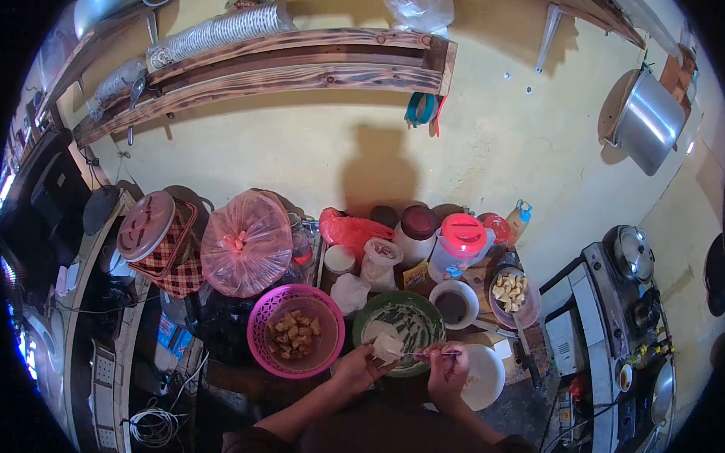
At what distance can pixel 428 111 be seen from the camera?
0.451m

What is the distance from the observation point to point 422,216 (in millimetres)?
671

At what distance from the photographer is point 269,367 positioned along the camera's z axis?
1.603ft

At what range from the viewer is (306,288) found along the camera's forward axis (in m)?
0.669

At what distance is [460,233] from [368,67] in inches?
18.33

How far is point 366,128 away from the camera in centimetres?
56.8

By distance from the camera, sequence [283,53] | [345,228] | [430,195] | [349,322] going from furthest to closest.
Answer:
[430,195] > [345,228] > [349,322] > [283,53]

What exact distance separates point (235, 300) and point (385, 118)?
62.1 centimetres

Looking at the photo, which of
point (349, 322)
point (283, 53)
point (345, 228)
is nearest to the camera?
point (283, 53)

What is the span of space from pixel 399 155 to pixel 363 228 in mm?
223

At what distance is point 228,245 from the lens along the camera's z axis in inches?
22.93

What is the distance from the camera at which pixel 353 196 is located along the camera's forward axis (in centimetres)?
77.1

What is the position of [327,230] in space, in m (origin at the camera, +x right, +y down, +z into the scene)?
(-0.106, 0.014, 0.746)

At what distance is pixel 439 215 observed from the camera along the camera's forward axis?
817 millimetres

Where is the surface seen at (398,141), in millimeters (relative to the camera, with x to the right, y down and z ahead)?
(92, -220, 599)

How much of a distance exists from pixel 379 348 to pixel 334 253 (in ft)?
1.068

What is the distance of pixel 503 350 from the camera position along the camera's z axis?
58.6 cm

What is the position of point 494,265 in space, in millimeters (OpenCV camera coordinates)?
(469, 145, 772)

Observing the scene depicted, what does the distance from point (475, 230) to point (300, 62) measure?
0.600m

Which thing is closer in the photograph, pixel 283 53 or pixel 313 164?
pixel 283 53

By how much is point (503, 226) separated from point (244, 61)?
903 millimetres

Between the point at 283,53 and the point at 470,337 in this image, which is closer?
the point at 283,53
